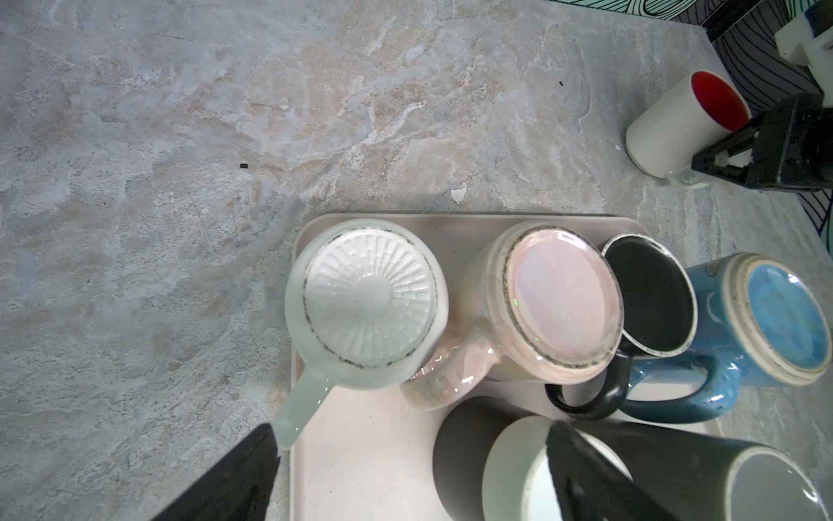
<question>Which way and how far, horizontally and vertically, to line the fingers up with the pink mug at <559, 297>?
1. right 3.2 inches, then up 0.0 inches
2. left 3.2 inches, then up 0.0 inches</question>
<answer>1.</answer>
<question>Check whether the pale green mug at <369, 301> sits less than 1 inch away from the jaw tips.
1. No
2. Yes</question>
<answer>1.</answer>
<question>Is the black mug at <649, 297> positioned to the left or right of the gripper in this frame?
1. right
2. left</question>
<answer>1.</answer>
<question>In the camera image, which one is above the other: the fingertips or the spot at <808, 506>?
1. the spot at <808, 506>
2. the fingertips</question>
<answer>2.</answer>
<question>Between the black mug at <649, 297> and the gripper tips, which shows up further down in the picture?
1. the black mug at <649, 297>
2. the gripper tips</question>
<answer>2.</answer>
